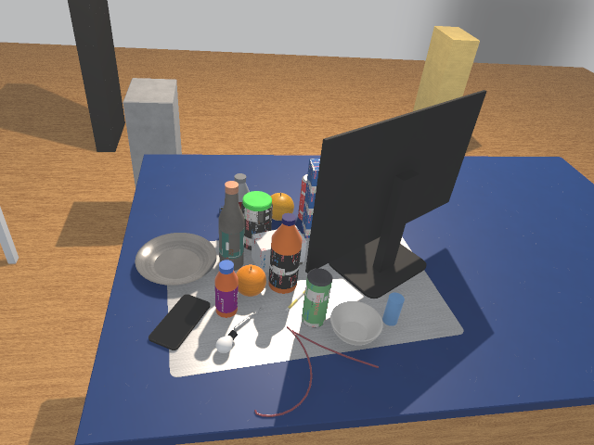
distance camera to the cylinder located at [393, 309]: 1.000 meters
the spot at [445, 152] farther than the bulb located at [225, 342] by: 0.187 meters
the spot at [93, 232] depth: 2.486 meters
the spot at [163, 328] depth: 0.960 meters
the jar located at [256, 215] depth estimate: 1.119 meters
